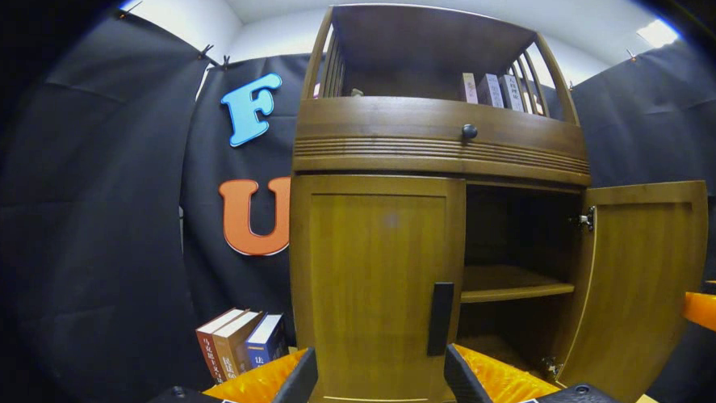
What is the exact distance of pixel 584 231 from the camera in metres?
0.35

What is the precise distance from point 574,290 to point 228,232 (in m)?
1.03

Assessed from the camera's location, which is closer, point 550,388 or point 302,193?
point 550,388

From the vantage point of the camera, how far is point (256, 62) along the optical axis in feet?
3.07

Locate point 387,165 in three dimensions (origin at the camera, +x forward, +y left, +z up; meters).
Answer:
(0.385, -0.043, 0.063)

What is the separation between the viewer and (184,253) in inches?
32.78

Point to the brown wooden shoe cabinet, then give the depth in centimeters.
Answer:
(439, 149), 38.5 centimeters

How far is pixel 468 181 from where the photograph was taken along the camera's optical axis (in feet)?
1.25

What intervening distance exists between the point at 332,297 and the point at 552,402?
0.36 m

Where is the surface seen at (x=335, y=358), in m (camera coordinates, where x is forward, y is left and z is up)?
(0.362, 0.047, -0.299)

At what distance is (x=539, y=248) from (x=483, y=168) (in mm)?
341

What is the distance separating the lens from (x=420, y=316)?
35.6 cm

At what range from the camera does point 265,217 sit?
858mm

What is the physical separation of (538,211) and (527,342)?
1.337 ft

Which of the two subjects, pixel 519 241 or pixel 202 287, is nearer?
pixel 519 241

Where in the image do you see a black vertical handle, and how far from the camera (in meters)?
[440, 319], 0.336 meters

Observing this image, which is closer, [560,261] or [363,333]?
[363,333]

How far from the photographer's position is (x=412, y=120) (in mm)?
397

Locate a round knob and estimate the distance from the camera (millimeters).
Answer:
(469, 132), 369 millimeters

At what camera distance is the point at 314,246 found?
0.38 m
